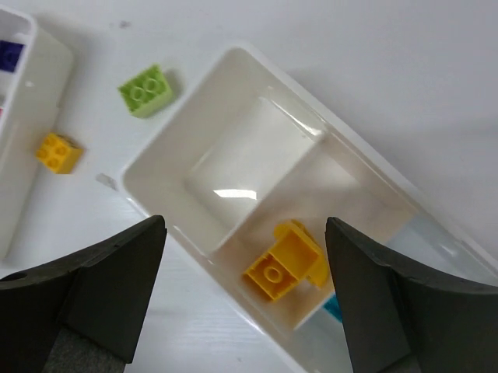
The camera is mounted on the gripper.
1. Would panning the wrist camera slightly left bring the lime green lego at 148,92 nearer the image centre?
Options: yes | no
yes
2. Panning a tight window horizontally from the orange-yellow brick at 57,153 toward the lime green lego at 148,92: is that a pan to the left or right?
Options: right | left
right
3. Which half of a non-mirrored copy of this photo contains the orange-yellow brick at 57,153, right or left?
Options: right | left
left
